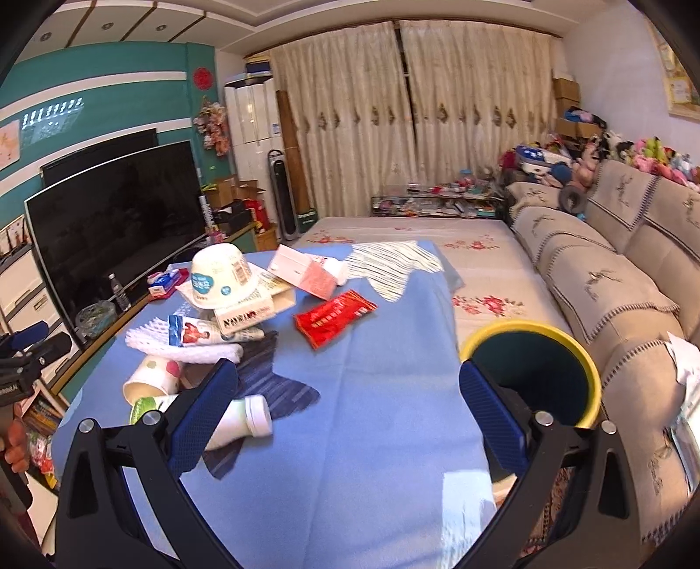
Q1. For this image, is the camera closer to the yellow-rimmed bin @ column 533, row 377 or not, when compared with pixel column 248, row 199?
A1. yes

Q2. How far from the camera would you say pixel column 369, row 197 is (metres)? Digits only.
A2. 2.78

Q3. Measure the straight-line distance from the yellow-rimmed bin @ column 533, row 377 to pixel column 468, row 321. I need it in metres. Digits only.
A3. 0.75

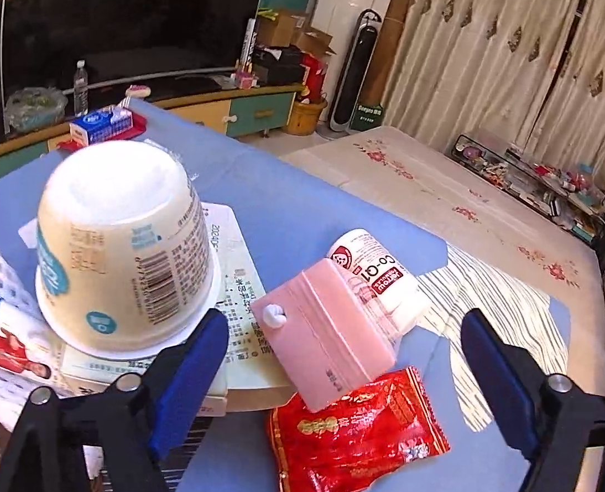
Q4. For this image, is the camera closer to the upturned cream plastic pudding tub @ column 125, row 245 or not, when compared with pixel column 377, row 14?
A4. yes

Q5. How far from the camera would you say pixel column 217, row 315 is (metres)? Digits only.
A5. 0.10

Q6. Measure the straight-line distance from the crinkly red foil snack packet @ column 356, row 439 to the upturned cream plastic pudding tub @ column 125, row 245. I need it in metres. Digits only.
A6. 0.16

